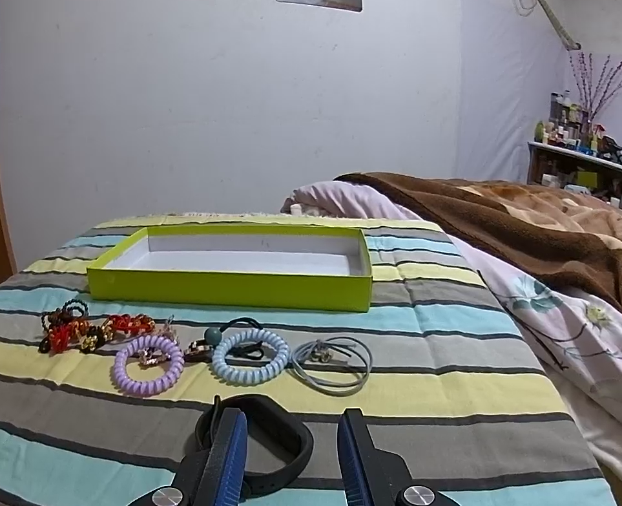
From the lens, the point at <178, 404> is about 224 millimetres away.
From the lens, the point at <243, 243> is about 489 millimetres away.
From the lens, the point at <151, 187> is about 1408 millimetres away.
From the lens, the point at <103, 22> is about 1127 millimetres away.
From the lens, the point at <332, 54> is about 1537 millimetres away.
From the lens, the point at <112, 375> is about 248 millimetres away.
